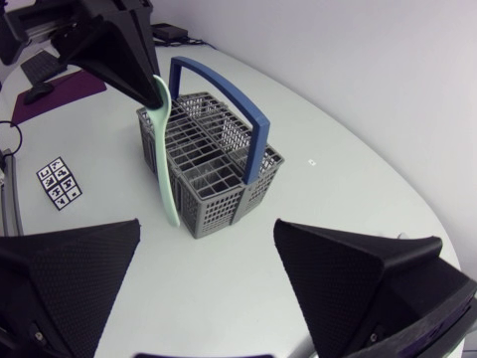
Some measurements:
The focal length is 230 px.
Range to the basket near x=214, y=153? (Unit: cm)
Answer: About 31.3cm
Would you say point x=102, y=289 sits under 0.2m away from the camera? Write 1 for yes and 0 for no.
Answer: 1
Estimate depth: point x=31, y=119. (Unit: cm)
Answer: About 43.6cm
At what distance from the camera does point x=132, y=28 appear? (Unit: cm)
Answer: About 11.0cm
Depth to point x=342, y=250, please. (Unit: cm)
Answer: About 5.8cm
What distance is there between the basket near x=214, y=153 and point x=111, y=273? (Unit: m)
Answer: About 0.254m
